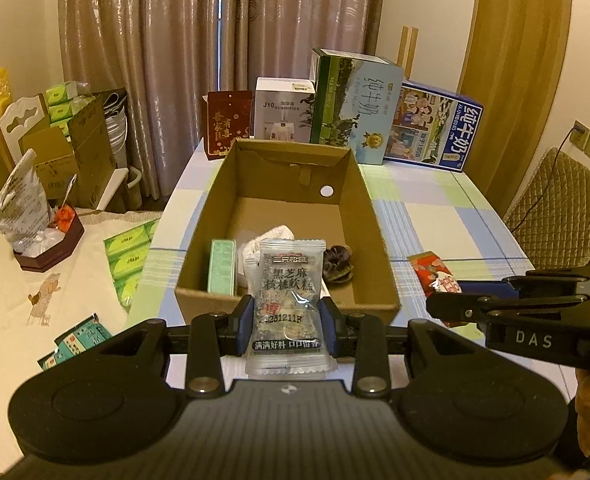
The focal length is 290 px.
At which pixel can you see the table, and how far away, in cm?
(442,219), 58.3 cm

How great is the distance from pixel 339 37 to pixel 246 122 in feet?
3.537

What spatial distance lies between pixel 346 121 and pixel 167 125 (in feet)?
4.109

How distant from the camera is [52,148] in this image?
0.727 metres

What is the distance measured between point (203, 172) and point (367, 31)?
126.4cm

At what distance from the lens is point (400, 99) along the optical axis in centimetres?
63.2

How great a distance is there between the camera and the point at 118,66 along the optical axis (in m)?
1.167

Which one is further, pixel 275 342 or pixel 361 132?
pixel 361 132

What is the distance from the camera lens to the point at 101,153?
1043mm

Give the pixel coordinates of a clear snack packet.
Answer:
[288, 296]

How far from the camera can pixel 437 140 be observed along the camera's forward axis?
2.305 feet

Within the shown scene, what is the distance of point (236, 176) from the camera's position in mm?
529

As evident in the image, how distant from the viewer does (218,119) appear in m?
0.603

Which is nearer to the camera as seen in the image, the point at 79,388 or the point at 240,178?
the point at 79,388

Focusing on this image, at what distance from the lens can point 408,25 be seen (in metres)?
0.883

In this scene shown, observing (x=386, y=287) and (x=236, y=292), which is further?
(x=236, y=292)

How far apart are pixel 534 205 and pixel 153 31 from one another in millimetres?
1926

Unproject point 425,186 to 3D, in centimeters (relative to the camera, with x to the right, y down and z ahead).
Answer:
(33.7, -13.7, 67.8)

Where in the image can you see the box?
[373, 235]

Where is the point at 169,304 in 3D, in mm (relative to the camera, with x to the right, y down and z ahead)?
(-177, 92, 372)
